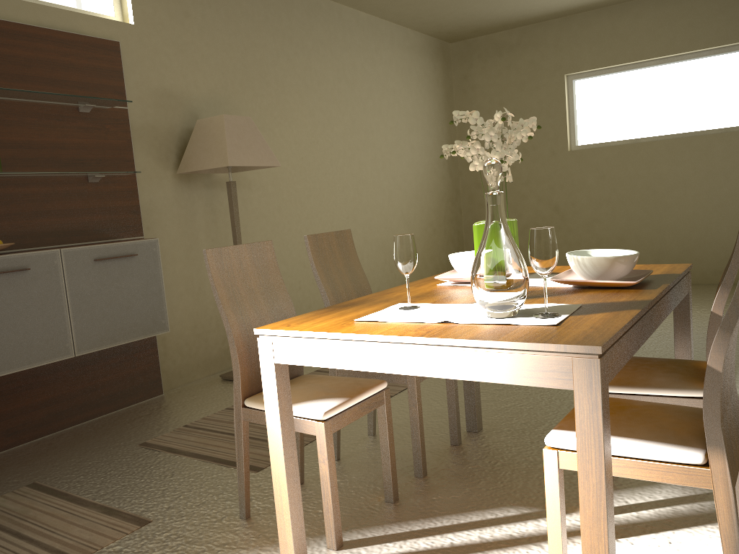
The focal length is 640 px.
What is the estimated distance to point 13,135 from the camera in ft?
11.2

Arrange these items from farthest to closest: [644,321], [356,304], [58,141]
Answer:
[58,141] → [356,304] → [644,321]

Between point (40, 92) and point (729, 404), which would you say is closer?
point (729, 404)

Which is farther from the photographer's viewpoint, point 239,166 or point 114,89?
point 239,166

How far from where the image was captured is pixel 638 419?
5.69 feet

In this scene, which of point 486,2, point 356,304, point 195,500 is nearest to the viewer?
point 356,304

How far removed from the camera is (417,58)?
7.15m

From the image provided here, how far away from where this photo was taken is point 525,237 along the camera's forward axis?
302 inches

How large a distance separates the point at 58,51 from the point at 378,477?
2.95m

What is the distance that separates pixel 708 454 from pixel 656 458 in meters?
0.12

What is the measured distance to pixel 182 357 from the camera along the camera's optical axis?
440cm

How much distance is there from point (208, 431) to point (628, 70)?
5.88 metres

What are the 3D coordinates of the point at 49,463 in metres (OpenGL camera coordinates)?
(-1.57, -0.92, -3.14)

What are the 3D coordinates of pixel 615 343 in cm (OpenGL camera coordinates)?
(57, -15, -148)

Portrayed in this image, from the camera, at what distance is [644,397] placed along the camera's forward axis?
2.06 m

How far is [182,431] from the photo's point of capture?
3437 millimetres

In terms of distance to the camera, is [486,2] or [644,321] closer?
[644,321]

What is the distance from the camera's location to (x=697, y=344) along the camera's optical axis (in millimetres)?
4330

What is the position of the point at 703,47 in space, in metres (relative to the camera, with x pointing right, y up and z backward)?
(3.32, 2.28, -6.37)

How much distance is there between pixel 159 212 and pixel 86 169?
0.59 metres

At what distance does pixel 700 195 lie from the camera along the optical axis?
21.6 feet

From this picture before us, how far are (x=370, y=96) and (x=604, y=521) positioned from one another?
5506 millimetres

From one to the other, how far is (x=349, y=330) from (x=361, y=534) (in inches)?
34.3
